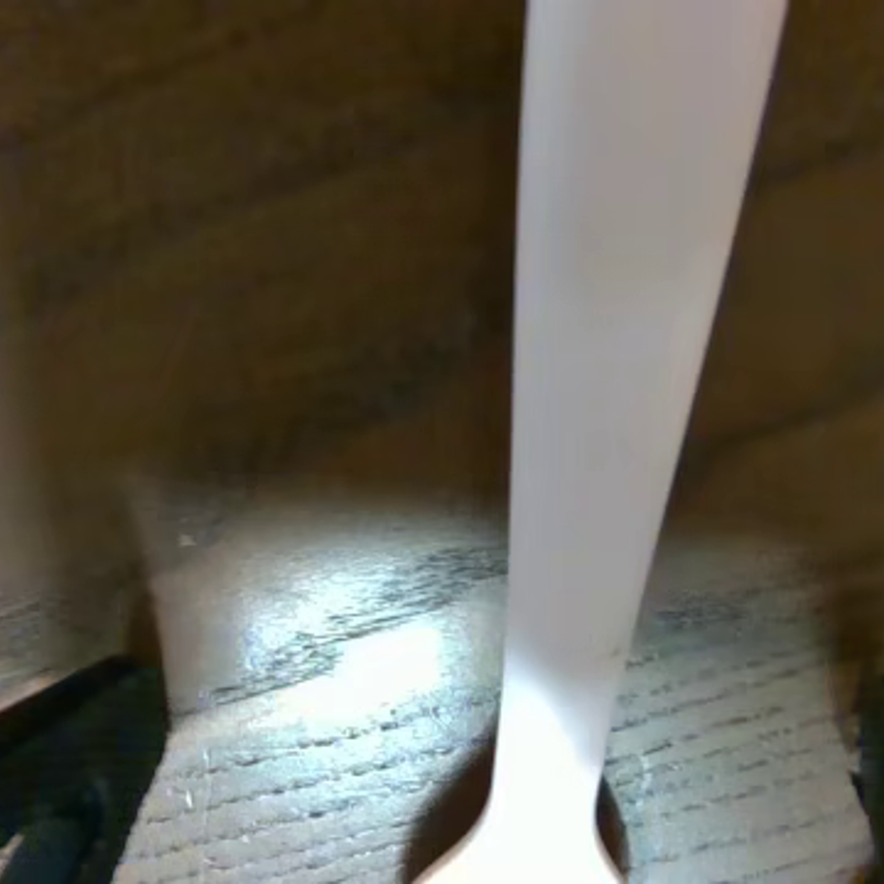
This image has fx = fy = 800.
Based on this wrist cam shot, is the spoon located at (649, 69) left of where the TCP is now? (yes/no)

No

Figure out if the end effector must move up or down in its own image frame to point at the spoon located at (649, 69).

Up

